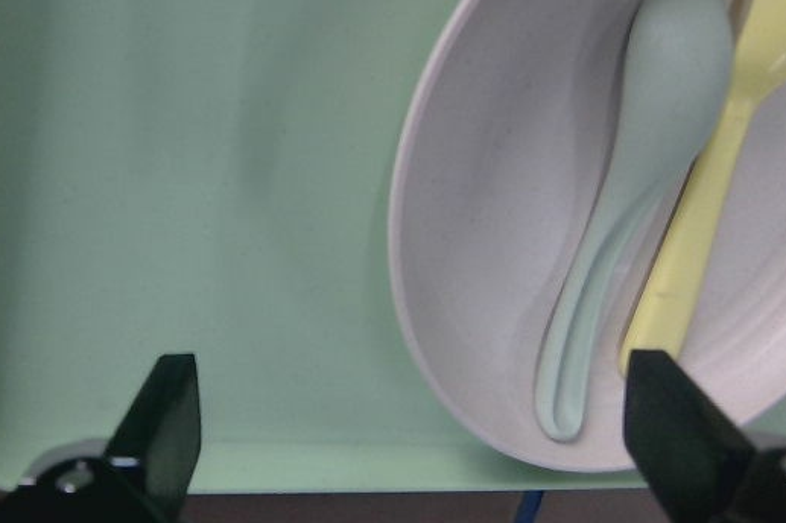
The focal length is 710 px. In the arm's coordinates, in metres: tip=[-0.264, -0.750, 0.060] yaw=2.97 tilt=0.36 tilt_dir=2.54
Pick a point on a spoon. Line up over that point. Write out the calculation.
Spoon: pixel (678, 43)
Going straight down, the gripper lands at: (348, 275)
Gap right in the image ≈ 0.089 m
Gap up in the image ≈ 0.062 m
Image right, in the arm's axes = (cos(yaw), sin(yaw)) = (cos(2.97), sin(2.97)) = (-0.985, 0.171)
Image up, in the arm's axes = (-sin(yaw), cos(yaw)) = (-0.171, -0.985)
Move = gap right × image right + gap up × image up = 0.089 × (-0.985, 0.171) + 0.062 × (-0.171, -0.985) = (-0.098, -0.046) m
New position = tip + move = (-0.264, -0.750) + (-0.098, -0.046) = (-0.362, -0.796) m
Length of the move = √((-0.098)² + (-0.046)²) = 0.108 m
Lined up already (within 0.02 m)? 0.108 ≥ 0.02, so no
